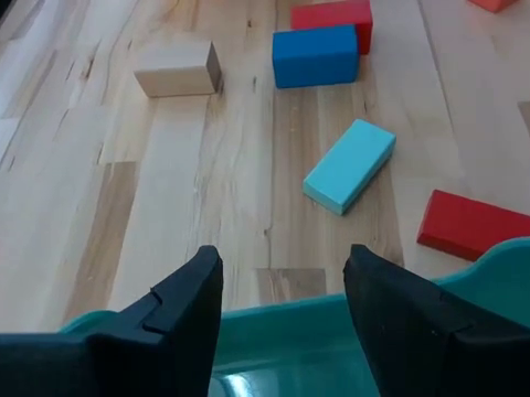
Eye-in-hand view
hey, in this photo is the blue block at (316,53) on the left or right side of the plain wood-coloured block at (178,71)?
=> right
On the image's horizontal axis, does the plain wood-coloured block at (178,71) fall left or right of the red bar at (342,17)?
=> left
Is a gripper opening of 3 cm too small to fit around the plain wood-coloured block at (178,71)? Yes or no?
=> yes
Based on the image, is the blue block at (316,53) less than 2.2 cm across? Yes or no?
=> no
